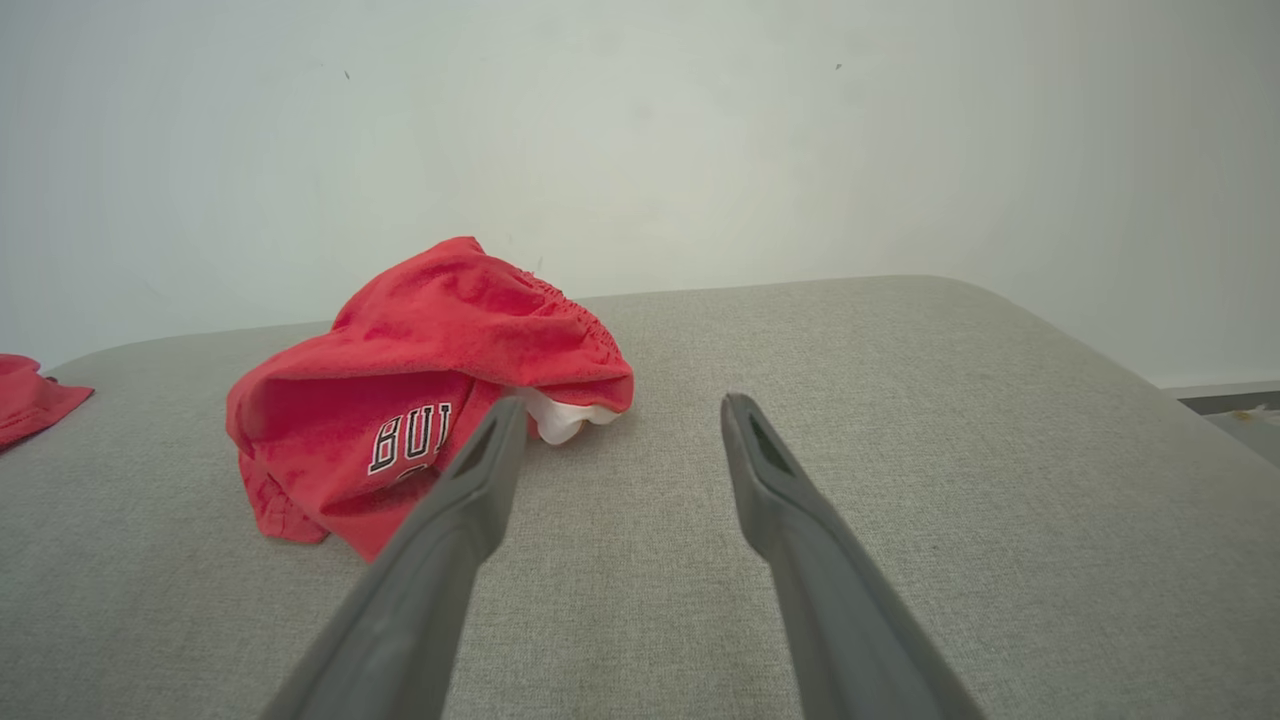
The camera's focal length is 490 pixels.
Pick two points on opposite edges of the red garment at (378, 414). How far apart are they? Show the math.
Actual span ~ 19.8 cm
Edge pixels: (247, 492), (570, 302)
Span in the image = sqrt((570 - 247)**2 + (492 - 302)**2) = 375 px
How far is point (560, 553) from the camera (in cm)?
23.4
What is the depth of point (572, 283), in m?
0.694
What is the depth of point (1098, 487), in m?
0.241
